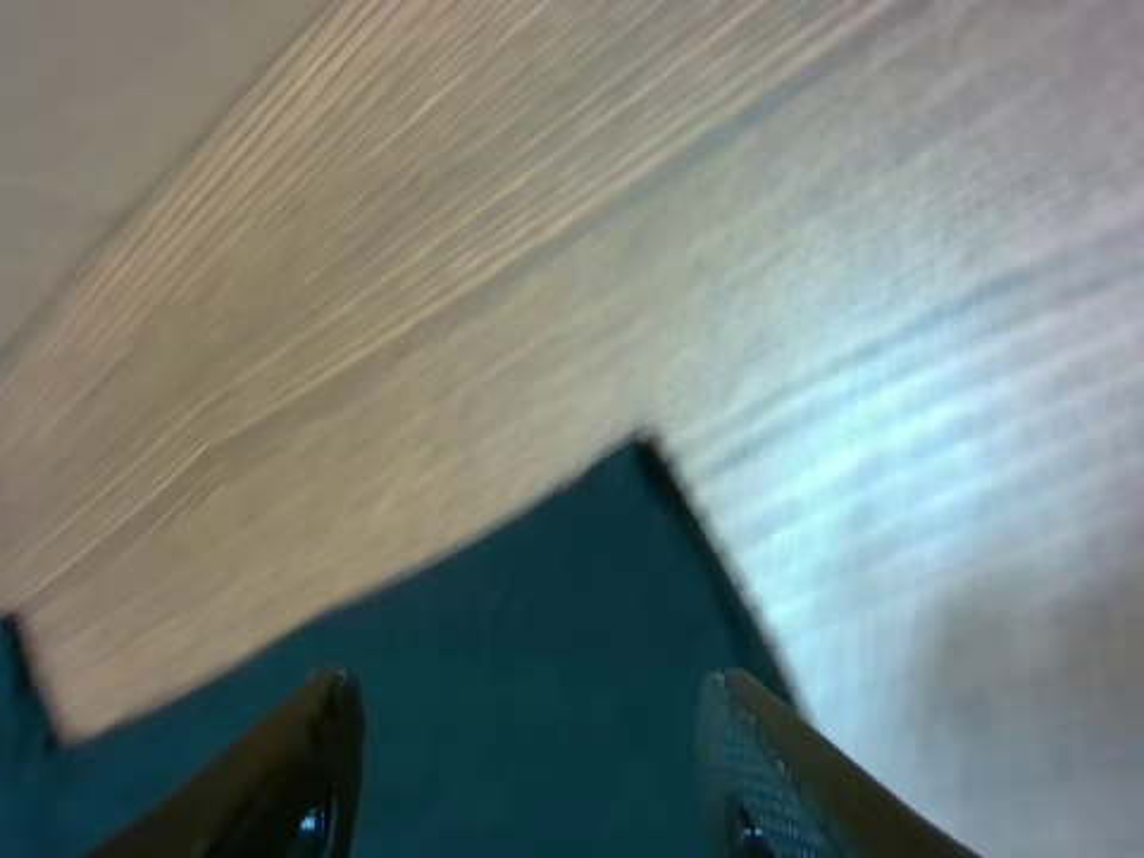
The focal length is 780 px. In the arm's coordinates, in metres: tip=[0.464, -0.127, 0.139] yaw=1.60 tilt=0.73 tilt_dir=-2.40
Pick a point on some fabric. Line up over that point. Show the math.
Fabric: at (530, 656)
Spot straight below the gripper: (790, 591)
Error right in the picture ≈ -0.088 m
Error up in the picture ≈ -0.027 m
Picture right, in the arm's axes = (cos(yaw), sin(yaw)) = (cos(1.60), sin(1.60)) = (-0.029, 1.000)
Picture up, in the arm's axes = (-sin(yaw), cos(yaw)) = (-1.000, -0.029)
Move = error right × picture right + error up × picture up = -0.088 × (-0.029, 1.000) + (-0.027) × (-1.000, -0.029) = (0.030, -0.087) m
Target = tip + move = (0.464, -0.127) + (0.030, -0.087) = (0.494, -0.214) m
Length of the move = √(0.030² + (-0.087)²) = 0.092 m
Lined up before the move (within 0.02 m)? 0.092 ≥ 0.02, so no
